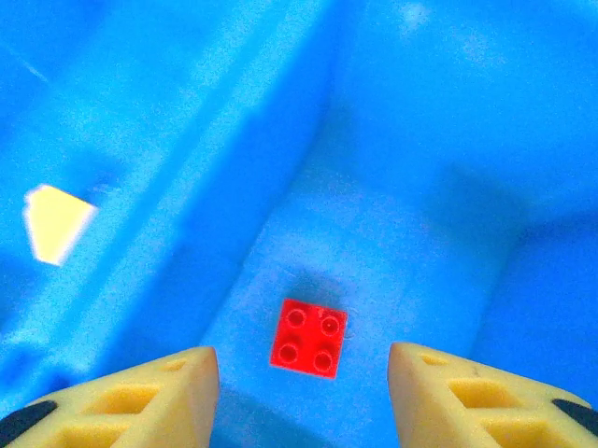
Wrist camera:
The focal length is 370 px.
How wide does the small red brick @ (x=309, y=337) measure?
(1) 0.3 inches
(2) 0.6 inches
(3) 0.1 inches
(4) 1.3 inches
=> 4
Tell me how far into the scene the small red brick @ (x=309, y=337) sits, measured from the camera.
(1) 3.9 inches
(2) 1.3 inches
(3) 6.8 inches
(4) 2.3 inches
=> 3
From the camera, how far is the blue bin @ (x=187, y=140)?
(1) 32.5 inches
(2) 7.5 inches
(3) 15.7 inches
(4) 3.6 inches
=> 4
